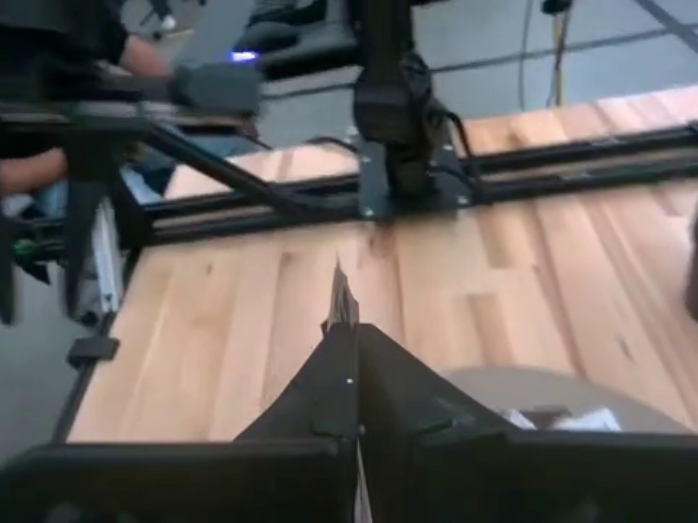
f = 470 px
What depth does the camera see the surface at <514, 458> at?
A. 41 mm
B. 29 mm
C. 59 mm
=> A. 41 mm
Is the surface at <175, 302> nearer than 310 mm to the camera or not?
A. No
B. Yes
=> A. No
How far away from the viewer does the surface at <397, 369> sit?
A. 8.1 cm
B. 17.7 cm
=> A. 8.1 cm
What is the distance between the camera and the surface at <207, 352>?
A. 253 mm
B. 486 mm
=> B. 486 mm
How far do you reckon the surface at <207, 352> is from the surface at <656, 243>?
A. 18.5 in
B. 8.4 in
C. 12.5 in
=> A. 18.5 in
